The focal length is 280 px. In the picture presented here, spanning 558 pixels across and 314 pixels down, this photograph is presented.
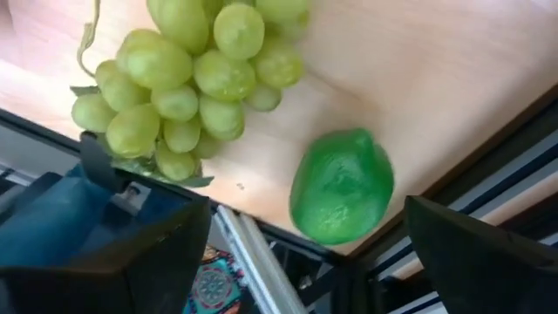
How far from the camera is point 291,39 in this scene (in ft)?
0.396

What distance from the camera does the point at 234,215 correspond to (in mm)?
219

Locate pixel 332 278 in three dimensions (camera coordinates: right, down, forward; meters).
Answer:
(0.041, 0.093, 0.218)

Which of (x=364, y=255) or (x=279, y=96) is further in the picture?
(x=364, y=255)

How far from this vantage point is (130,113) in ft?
0.379

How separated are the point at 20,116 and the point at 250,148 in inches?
6.65

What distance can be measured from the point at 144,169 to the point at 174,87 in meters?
0.059

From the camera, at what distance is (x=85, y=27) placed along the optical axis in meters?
0.142

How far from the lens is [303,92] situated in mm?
144

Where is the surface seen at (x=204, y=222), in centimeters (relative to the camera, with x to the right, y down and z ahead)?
(-2.6, 2.2, 9.8)

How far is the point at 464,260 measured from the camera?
7.6 cm

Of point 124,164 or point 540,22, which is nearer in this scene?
point 540,22

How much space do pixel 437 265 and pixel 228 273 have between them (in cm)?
173.8

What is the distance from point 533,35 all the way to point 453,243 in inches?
3.69

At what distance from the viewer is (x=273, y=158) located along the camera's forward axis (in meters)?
0.177

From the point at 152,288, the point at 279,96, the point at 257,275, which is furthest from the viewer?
the point at 257,275

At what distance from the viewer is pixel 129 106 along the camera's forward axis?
0.116 m

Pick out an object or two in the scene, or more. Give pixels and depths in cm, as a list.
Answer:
- green grapes [187, 74]: 10.3 cm
- green lime [343, 185]: 13.0 cm
